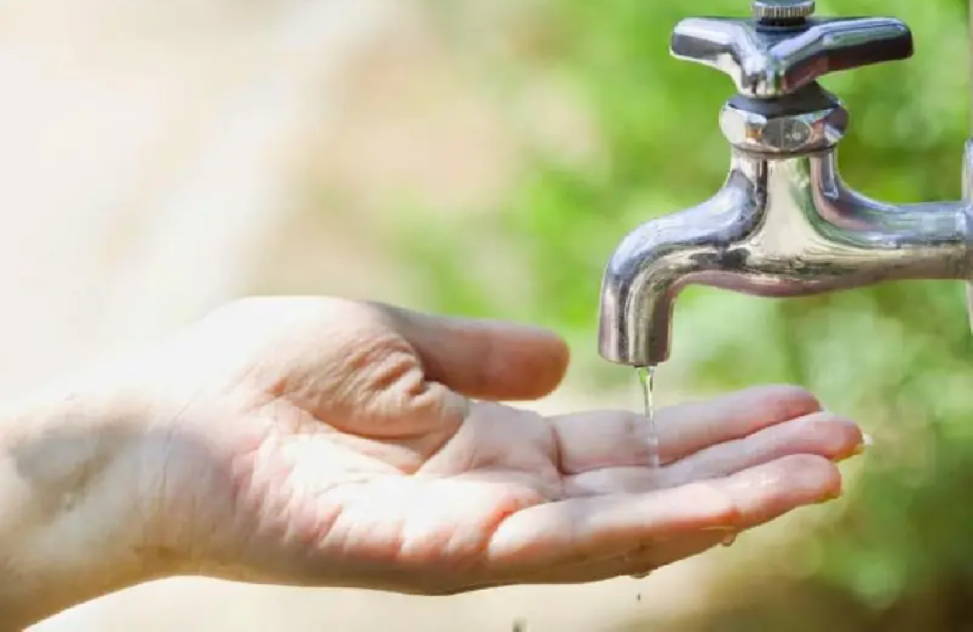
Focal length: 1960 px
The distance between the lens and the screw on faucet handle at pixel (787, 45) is 0.466 m.
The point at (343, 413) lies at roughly 0.606 m from the camera.
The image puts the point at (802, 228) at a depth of 0.492 m.
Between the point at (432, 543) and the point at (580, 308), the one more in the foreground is the point at (432, 543).
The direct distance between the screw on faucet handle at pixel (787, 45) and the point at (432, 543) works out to 0.179 m.
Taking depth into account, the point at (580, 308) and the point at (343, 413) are 0.112 m apart.
